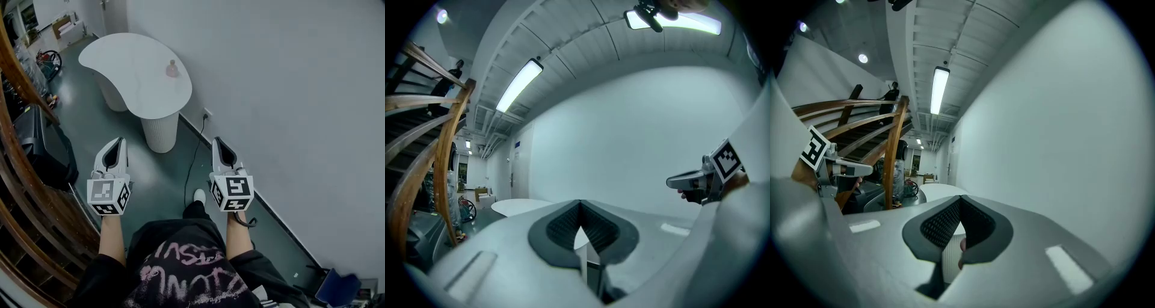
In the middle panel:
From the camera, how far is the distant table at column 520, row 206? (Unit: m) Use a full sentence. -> From the viewpoint of this photo, the distant table at column 520, row 206 is 0.807 m away.
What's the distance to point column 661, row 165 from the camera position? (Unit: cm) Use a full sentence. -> From the viewpoint of this photo, point column 661, row 165 is 53.4 cm away.
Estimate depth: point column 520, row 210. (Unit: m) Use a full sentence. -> Along the camera's viewing axis, point column 520, row 210 is 0.690 m out.
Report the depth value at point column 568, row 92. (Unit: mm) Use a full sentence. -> Point column 568, row 92 appears at a camera distance of 1157 mm.
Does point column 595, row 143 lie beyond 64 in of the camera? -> no
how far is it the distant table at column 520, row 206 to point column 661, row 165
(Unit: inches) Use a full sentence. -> Between the distant table at column 520, row 206 and point column 661, row 165, the distance is 53.4 in.
